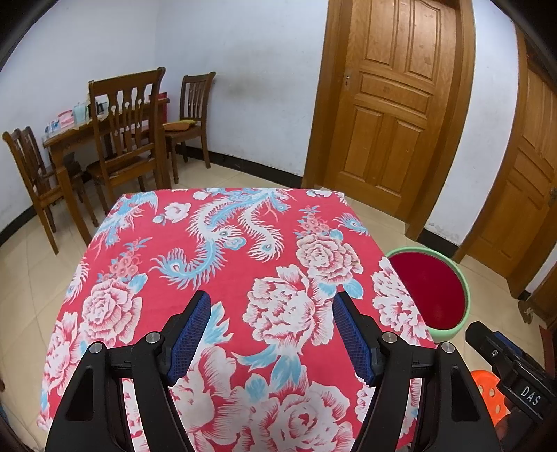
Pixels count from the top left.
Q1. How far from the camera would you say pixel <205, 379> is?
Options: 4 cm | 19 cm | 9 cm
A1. 19 cm

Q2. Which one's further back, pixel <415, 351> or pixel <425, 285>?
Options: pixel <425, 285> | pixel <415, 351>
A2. pixel <425, 285>

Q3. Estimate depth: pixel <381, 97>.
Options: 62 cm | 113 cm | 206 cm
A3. 113 cm

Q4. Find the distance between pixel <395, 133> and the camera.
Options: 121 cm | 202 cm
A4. 121 cm

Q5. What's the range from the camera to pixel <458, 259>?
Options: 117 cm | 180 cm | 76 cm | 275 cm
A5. 117 cm

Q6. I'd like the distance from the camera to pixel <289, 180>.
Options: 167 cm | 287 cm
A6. 167 cm

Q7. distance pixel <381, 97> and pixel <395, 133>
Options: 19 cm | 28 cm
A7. 28 cm

